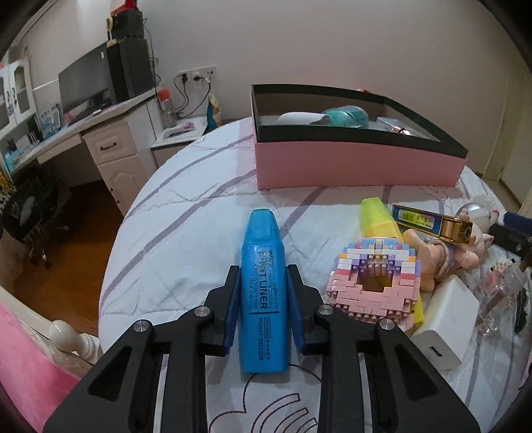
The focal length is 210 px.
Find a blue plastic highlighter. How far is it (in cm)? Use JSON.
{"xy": [264, 293], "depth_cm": 9.7}
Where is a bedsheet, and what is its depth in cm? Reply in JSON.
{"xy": [186, 233], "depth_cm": 14.0}
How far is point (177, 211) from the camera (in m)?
0.158
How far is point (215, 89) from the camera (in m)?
1.081
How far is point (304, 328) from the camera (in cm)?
7.0
